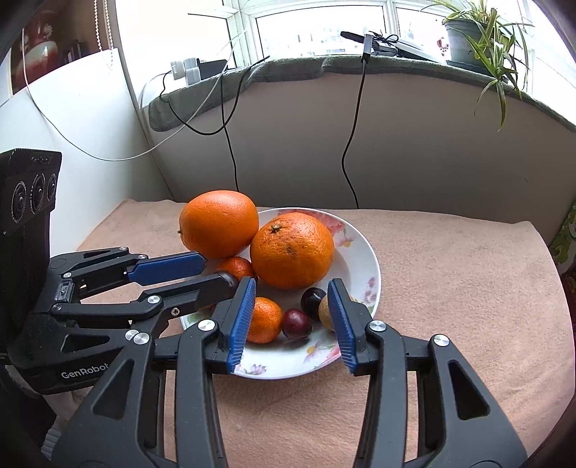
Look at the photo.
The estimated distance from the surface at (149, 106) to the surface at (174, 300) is 0.51 m.
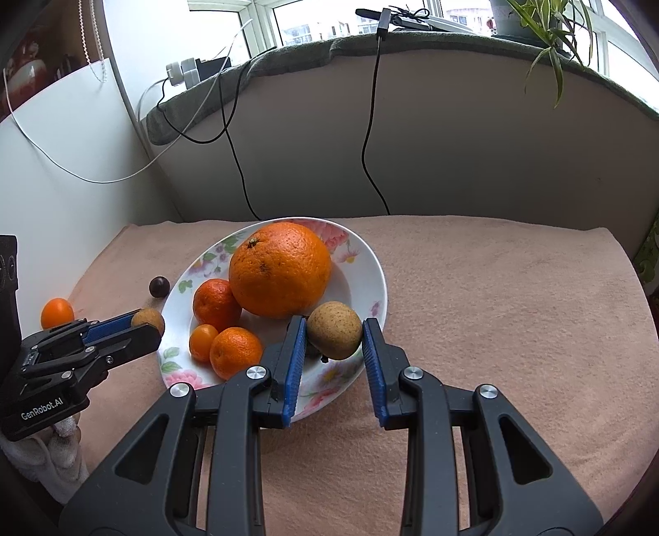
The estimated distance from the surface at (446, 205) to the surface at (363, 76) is 0.23 m.
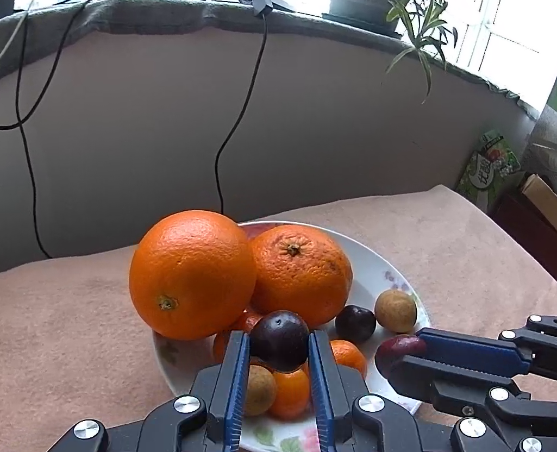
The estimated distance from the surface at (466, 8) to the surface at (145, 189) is 2.00 m.
